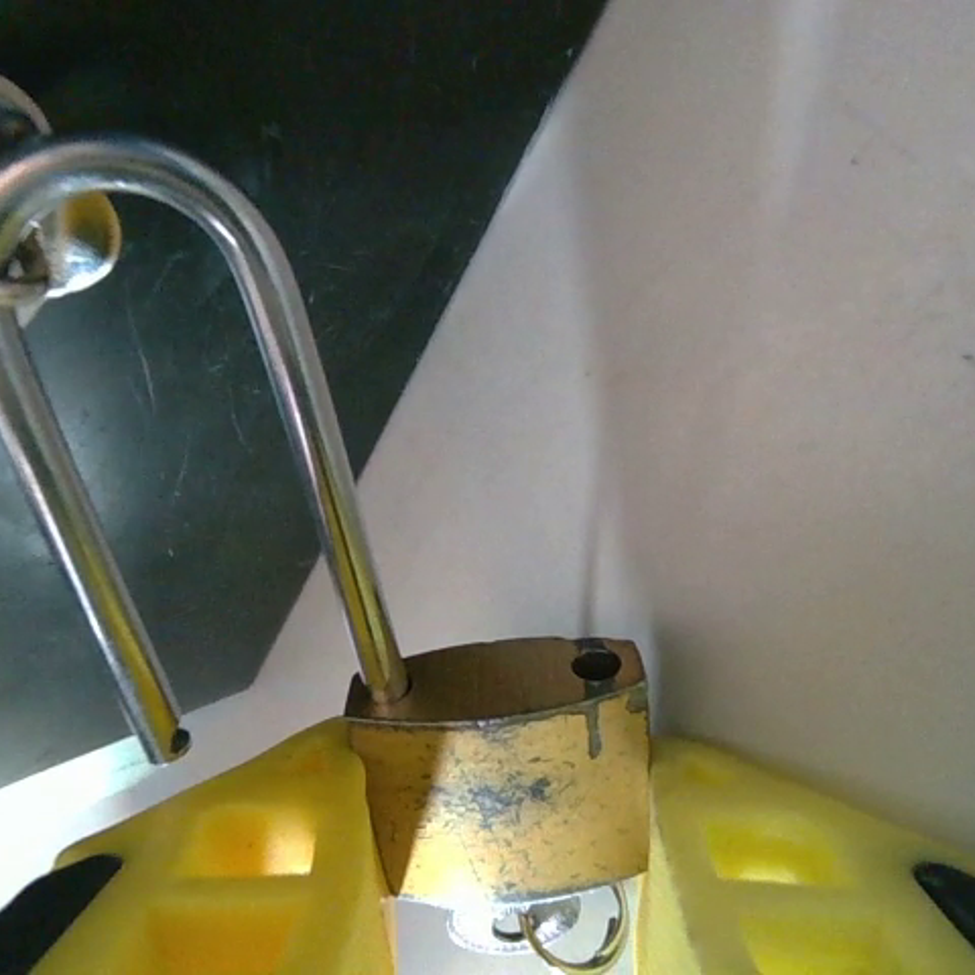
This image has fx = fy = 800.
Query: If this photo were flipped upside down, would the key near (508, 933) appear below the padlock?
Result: no
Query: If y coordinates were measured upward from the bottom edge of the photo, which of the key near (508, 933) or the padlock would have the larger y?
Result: the padlock
